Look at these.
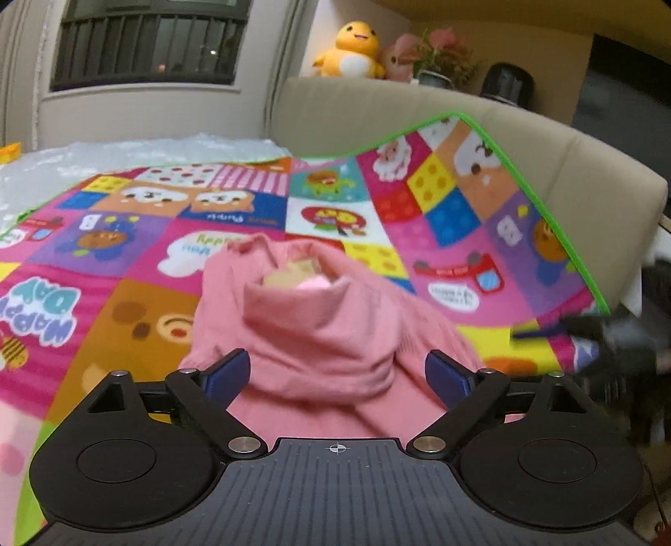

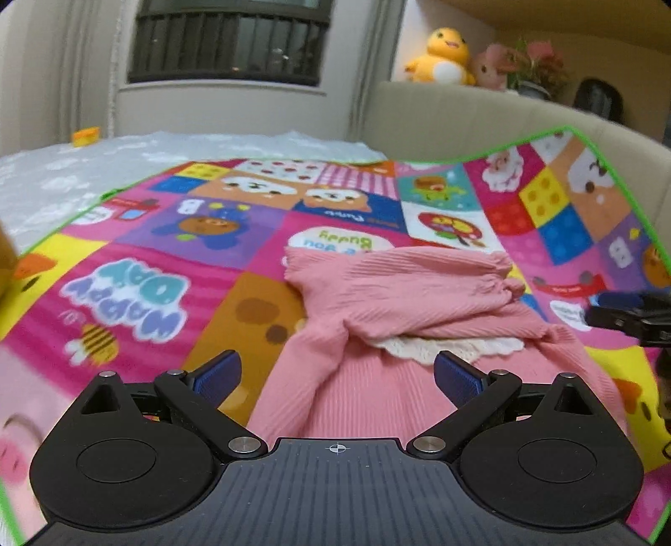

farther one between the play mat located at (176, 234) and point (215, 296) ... The play mat located at (176, 234)
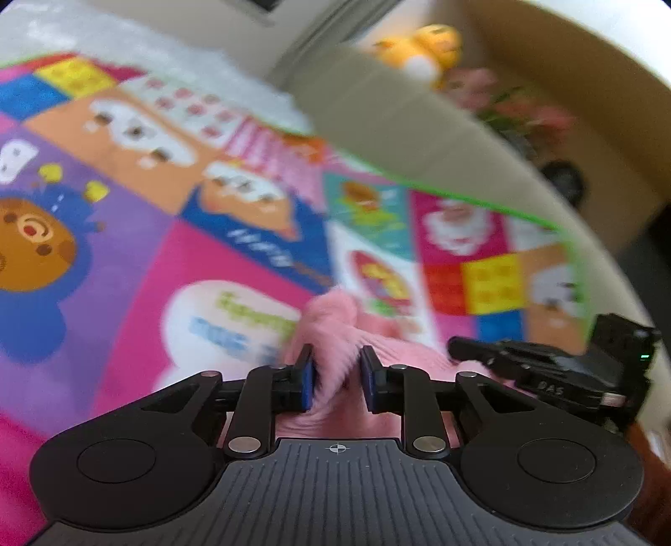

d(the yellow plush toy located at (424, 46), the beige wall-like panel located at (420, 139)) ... 62 cm
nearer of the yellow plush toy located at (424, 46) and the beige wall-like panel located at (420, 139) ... The beige wall-like panel
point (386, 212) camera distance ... 61 cm
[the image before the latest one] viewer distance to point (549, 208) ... 51 cm
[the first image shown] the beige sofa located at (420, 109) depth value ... 63 cm
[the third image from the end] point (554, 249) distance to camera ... 40 cm
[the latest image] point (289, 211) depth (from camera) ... 39 cm
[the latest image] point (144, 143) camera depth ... 26 cm
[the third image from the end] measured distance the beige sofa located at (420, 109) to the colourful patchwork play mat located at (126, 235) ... 64 cm
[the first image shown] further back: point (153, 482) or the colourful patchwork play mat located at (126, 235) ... The colourful patchwork play mat located at (126, 235)
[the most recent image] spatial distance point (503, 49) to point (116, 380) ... 161 cm
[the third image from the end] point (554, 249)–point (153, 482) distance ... 53 cm
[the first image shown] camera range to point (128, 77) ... 142 cm
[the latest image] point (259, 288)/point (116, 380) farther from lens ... Point (259, 288)
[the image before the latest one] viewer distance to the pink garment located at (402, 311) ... 25 cm
